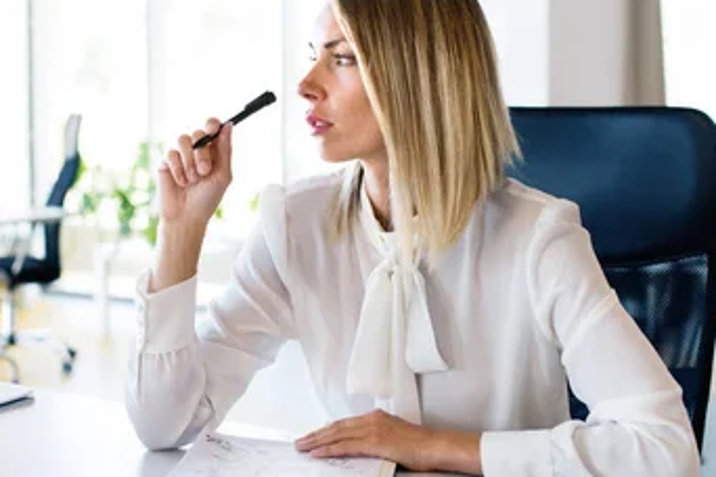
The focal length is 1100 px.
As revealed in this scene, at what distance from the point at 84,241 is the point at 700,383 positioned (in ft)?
19.4

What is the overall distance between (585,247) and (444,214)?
0.17 meters

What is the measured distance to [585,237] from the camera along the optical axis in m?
1.34

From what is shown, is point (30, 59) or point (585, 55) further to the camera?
point (30, 59)

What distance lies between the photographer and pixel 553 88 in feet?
16.5

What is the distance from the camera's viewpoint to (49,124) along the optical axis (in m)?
7.19

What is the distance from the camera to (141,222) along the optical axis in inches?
262

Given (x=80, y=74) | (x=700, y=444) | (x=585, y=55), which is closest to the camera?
(x=700, y=444)

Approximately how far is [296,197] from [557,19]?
3.81 m

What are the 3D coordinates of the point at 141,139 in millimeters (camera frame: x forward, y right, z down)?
(6892, -1373, -630)

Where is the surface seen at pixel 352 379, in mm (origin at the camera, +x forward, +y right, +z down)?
(1327, -7, 170)

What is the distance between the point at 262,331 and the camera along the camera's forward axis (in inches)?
57.4

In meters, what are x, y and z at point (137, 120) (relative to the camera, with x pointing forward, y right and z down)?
(6.92, -1.41, -0.75)

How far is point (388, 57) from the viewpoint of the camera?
1.34m

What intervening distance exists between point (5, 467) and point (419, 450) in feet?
1.41

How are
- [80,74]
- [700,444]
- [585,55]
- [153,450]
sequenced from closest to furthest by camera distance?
[153,450] → [700,444] → [585,55] → [80,74]

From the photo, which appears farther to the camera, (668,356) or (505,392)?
(668,356)

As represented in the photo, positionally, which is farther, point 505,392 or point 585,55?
point 585,55

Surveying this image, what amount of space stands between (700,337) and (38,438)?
960 mm

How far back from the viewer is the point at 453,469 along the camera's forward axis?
1.13 m

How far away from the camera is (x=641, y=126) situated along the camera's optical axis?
162cm

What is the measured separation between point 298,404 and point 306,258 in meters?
0.76

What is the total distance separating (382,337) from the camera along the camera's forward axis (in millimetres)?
1318
